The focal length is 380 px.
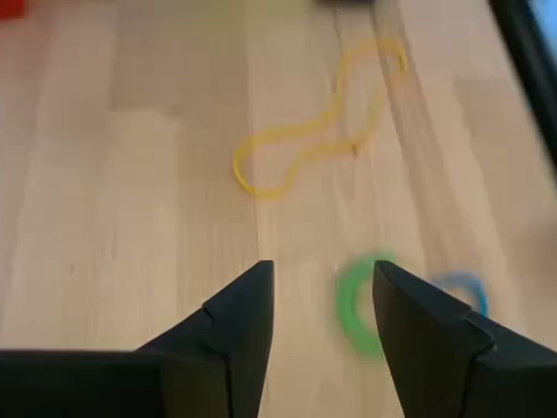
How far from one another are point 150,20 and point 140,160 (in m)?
0.119

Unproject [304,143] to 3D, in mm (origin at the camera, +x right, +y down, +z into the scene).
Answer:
(17, -42, 241)

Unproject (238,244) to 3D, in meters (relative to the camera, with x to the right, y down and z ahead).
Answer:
(-0.023, 0.020, 0.217)

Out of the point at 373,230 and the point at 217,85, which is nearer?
the point at 373,230

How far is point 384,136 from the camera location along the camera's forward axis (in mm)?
242

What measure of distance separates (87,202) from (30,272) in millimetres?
49

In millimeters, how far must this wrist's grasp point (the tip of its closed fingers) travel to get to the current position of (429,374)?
43

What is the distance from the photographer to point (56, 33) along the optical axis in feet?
0.914

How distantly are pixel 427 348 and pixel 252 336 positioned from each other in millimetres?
34

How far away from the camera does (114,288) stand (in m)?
0.209

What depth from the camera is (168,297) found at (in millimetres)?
207

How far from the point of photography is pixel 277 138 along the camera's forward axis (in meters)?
0.243

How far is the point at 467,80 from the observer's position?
0.258m

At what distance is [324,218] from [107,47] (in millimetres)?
201

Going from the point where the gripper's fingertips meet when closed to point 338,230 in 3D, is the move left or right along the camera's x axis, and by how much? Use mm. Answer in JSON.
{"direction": "right", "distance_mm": 22}

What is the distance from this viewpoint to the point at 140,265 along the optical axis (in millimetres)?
214

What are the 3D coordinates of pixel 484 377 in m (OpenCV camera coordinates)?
(0.031, 0.025, 0.054)

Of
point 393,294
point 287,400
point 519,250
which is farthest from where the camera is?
point 519,250

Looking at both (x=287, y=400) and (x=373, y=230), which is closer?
(x=287, y=400)

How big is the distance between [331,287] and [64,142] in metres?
0.192

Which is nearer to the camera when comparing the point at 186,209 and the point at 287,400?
the point at 287,400

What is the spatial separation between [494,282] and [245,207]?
0.489 feet

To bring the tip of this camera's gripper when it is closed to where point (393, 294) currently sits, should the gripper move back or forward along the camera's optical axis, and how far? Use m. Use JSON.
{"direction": "back", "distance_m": 0.022}

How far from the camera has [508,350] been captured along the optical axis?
5.8 centimetres

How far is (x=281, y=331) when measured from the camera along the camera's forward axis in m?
0.199

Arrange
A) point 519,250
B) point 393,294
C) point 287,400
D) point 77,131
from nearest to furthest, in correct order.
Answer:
point 393,294, point 287,400, point 519,250, point 77,131

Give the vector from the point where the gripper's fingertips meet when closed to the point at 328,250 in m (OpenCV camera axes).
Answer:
(0.016, 0.004, 0.106)
